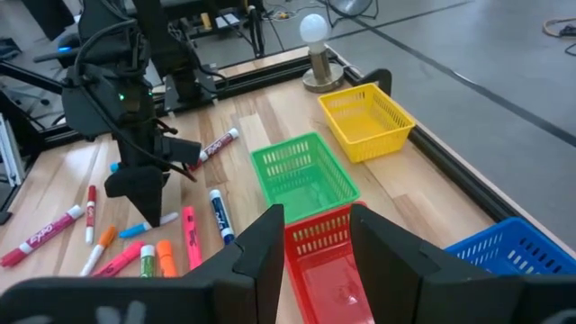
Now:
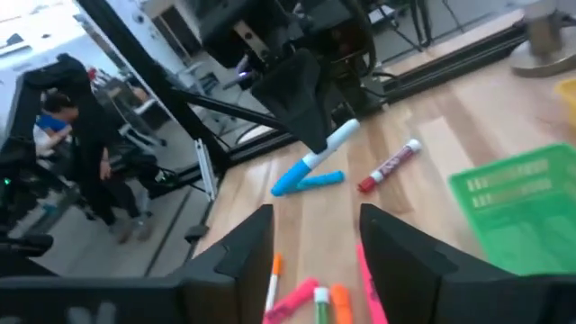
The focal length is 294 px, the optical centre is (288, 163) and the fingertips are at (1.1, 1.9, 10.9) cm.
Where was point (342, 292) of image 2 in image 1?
[166, 245]
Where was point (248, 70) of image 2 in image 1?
[72, 45]
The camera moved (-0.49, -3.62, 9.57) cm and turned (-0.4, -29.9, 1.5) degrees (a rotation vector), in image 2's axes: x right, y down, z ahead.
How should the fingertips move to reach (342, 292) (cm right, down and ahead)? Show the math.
In image 1: (166, 245)
Lens distortion: small
Without the rotation = (166, 245) rotated by (0.4, 29.9, -1.5) degrees = (328, 238)
Disparity in y = 238 - 292 = -54 px
Pixels from centre = 238 - 163 = 75 px
Depth = (focal length · move down - pixels from centre · move ahead) / disparity = (294 · (-3.62) - 75 · 9.57) / (-54) = (-1064.28 - 717.75) / (-54) = -1782.03 / (-54) = 33.0 cm
Right of the camera = (x - centre x) · depth / focal length = (342 - 288) · 33.0 / 294 = 6.1 cm
Down from the camera = (y - centre y) · depth / focal length = (292 - 163) · 33.0 / 294 = 14.5 cm
From the fingertips = (right, down, depth) - fingertips = (6.1, 14.5, 33.0) - (1.1, 1.9, 10.9) = (5.0, 12.6, 22.1) cm
Between the fingers? no
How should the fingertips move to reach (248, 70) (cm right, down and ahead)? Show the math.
In image 1: (72, 45)
Lens distortion: small, but the point shifts too little to triangulate reliably
Depth by eye ≈ 25.1 cm
Right of the camera = (x - centre x) · depth / focal length = (248 - 288) · 25.1 / 294 = -3.4 cm
Down from the camera = (y - centre y) · depth / focal length = (70 - 163) · 25.1 / 294 = -7.9 cm
From the fingertips = (right, down, depth) - fingertips = (-3.4, -7.9, 25.1) - (1.1, 1.9, 10.9) = (-4.5, -9.8, 14.2) cm
Between the fingers? no
